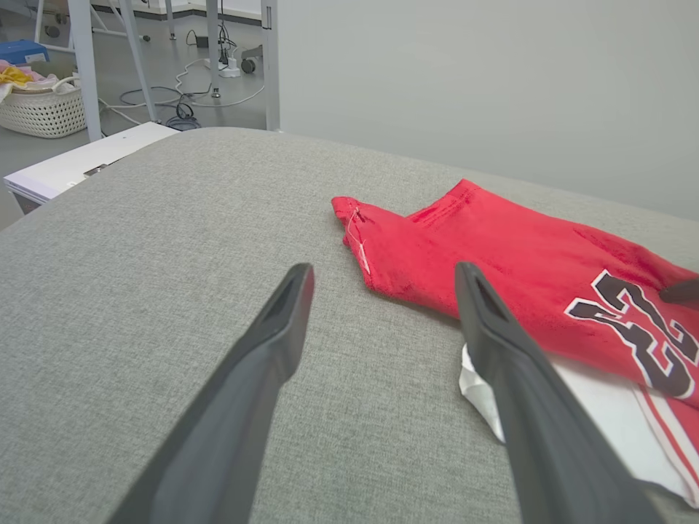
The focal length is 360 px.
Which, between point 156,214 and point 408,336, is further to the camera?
point 156,214

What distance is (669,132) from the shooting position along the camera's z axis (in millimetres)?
512

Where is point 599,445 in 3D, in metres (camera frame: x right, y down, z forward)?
(0.040, 0.029, 0.054)

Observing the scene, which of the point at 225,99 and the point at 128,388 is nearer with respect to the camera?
the point at 128,388

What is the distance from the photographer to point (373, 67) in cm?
57.9

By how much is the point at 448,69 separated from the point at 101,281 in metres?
0.55

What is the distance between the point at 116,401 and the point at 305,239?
0.15 meters

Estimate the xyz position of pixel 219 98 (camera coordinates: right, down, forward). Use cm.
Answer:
(-54.4, -68.6, 148.0)

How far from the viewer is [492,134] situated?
59.3cm

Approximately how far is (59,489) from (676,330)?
345 mm

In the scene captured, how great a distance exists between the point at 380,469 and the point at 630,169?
661 millimetres

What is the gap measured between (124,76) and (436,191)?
178.8 cm

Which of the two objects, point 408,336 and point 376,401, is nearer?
point 376,401

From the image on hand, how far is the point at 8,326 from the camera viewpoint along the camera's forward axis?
0.676 feet

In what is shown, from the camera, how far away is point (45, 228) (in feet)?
0.91

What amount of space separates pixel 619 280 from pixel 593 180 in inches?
17.71

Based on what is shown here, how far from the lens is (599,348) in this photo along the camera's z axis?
0.593 feet

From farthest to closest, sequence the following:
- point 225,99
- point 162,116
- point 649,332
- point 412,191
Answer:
point 225,99 > point 162,116 > point 412,191 > point 649,332

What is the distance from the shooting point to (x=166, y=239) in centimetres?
26.6

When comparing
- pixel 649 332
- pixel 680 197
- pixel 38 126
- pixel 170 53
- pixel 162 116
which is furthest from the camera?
pixel 170 53

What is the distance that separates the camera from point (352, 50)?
572mm

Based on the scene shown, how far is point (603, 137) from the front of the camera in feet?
1.79

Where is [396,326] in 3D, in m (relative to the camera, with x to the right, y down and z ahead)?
(0.029, 0.039, 0.218)
